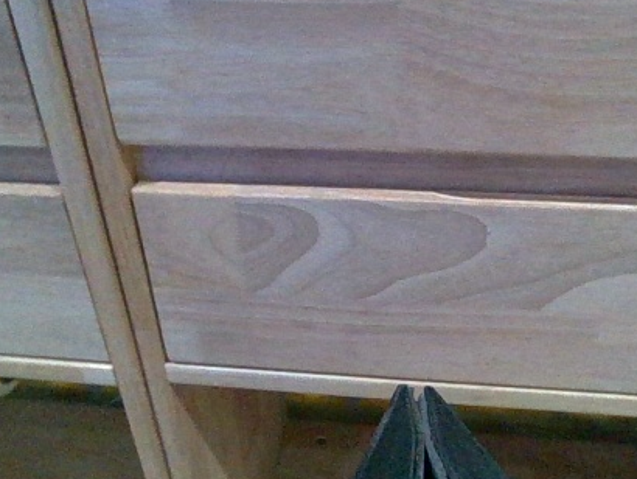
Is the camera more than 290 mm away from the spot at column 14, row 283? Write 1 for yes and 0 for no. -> 1
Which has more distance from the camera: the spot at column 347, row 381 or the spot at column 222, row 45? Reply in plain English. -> The more distant is the spot at column 347, row 381.
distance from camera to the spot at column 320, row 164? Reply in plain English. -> Estimated at 354 mm.
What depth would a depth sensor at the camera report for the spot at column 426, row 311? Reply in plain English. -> 383 mm or so.
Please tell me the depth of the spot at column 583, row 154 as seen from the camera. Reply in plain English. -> Its depth is about 314 mm.
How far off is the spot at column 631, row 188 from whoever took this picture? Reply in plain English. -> Somewhere near 328 mm.
